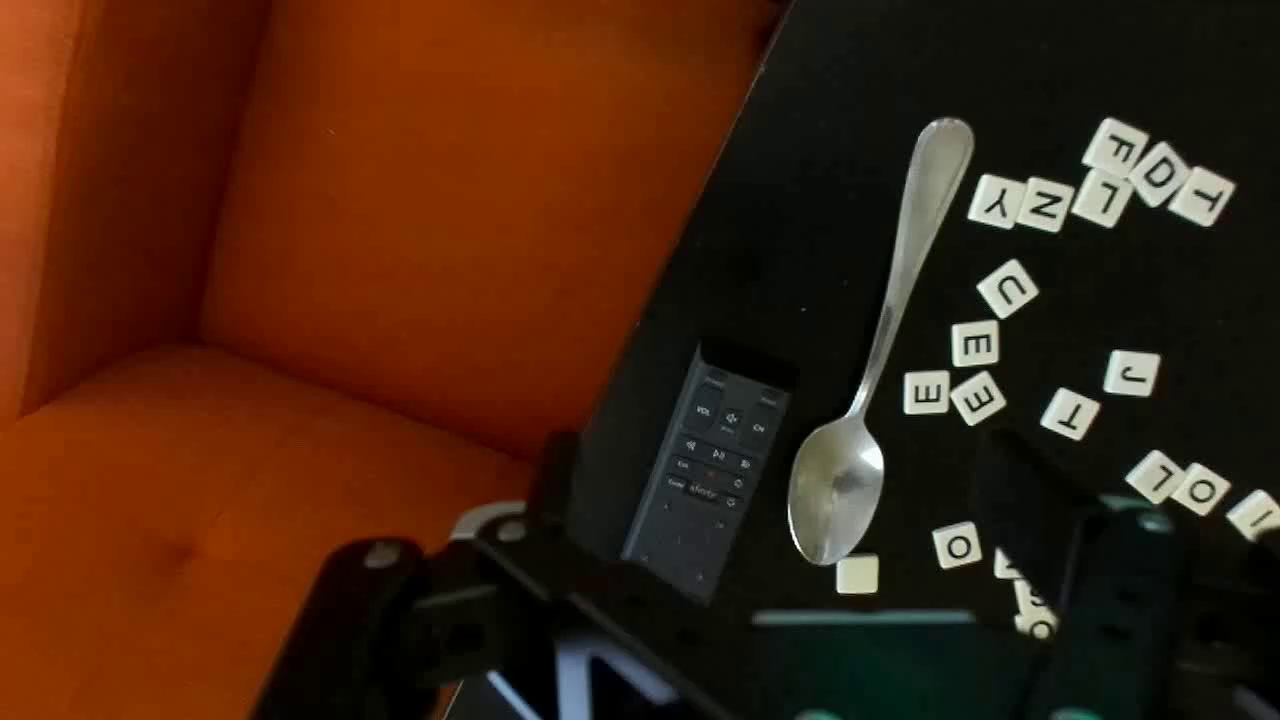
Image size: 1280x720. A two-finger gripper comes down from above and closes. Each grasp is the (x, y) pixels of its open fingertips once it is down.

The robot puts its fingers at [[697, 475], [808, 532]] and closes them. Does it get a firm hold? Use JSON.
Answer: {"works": false, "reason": "finger_hits_object"}

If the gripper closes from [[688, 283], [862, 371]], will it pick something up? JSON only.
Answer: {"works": false, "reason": "misses"}

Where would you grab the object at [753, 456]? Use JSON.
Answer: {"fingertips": [[638, 435], [775, 484]]}

